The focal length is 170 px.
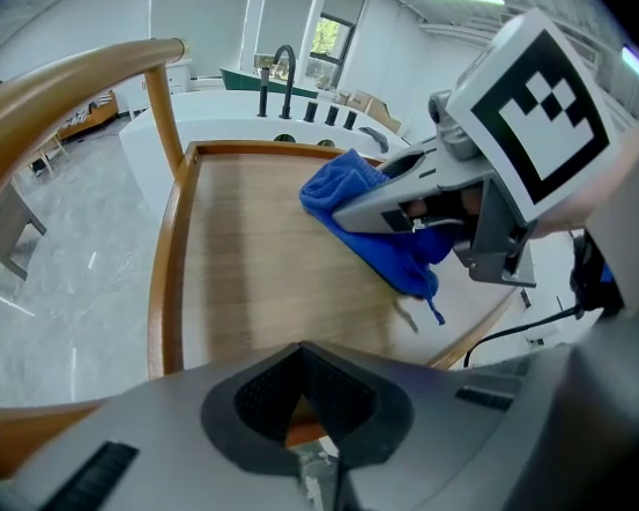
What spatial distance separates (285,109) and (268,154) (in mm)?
557

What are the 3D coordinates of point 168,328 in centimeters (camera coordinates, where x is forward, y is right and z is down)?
(8.3, -9.5, 4.8)

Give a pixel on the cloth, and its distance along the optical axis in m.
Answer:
(374, 259), 0.158 m

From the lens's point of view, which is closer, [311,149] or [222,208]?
[222,208]

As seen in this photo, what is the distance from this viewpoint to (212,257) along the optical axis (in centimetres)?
12.4

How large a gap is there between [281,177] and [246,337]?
0.578 feet

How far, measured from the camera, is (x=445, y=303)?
0.177m

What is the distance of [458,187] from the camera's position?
0.245 ft

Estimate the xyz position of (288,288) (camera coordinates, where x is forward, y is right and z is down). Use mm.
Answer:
(133, -24, 26)

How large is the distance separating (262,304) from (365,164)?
14.5cm

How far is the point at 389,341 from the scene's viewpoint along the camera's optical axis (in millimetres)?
136

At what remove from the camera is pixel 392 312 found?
0.151m

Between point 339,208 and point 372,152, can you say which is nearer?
point 339,208

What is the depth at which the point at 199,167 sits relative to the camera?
166mm

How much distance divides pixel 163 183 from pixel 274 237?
2.684 feet

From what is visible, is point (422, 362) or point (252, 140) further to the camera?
point (252, 140)

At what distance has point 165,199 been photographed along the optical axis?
2.058 ft

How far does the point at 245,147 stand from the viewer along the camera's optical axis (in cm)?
19.5
